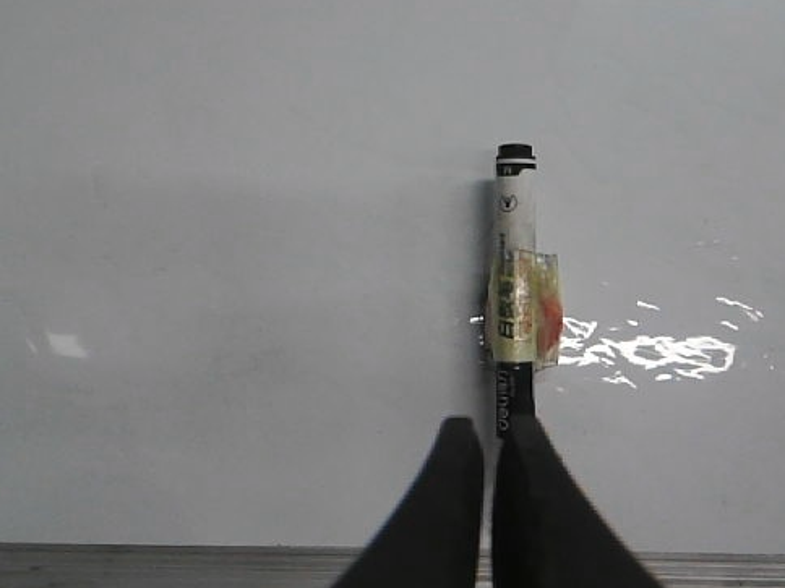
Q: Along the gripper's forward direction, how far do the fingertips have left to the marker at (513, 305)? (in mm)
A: 164 mm.
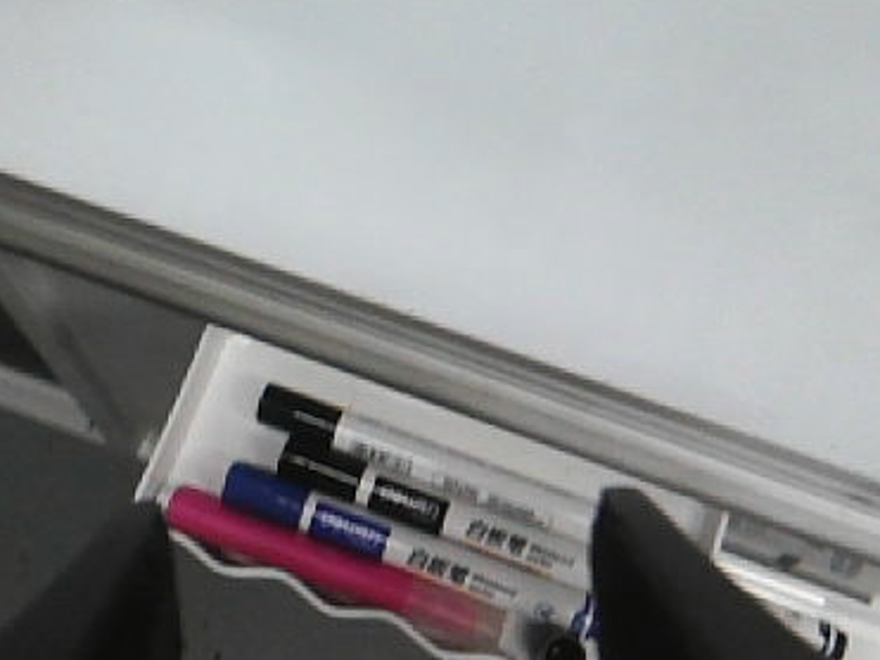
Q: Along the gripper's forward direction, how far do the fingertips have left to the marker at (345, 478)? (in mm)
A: 271 mm.
